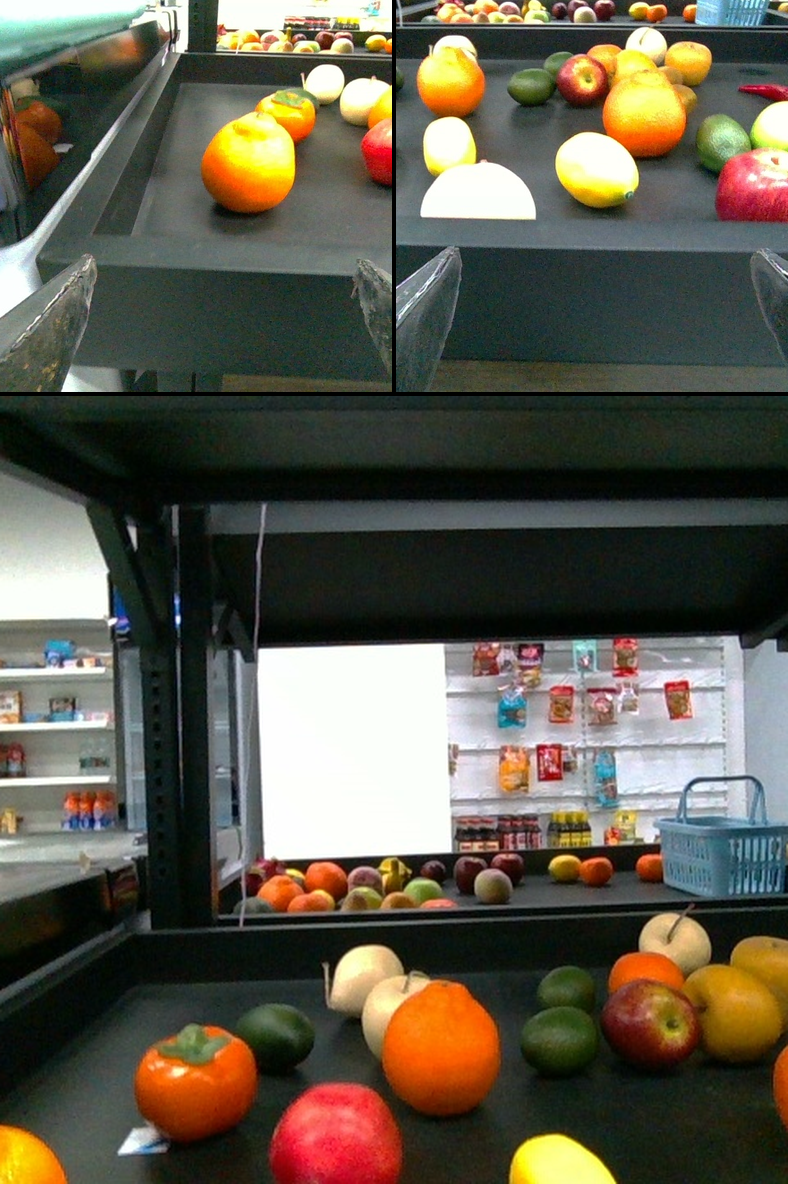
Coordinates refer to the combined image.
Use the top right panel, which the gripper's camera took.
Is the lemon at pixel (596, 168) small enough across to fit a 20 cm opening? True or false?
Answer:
True
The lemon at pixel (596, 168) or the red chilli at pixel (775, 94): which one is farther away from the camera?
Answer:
The red chilli
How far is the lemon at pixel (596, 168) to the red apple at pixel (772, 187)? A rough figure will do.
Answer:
13 cm
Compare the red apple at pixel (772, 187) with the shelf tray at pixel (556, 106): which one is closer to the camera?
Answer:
The red apple
